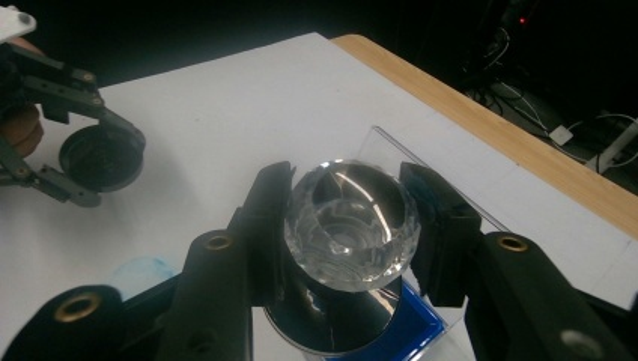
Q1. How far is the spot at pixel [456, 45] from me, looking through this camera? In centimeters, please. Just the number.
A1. 145.5

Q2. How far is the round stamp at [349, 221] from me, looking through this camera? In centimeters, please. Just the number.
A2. 8.8

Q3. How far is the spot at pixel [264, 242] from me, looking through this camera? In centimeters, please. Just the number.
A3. 7.6

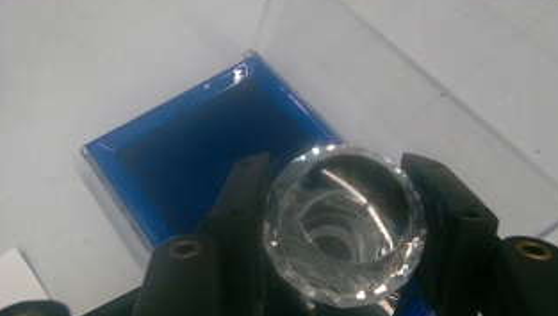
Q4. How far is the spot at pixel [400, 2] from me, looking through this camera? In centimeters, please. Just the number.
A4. 23.5

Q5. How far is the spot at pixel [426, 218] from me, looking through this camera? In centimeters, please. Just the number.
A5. 8.4

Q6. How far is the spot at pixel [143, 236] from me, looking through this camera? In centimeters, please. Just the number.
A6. 14.3

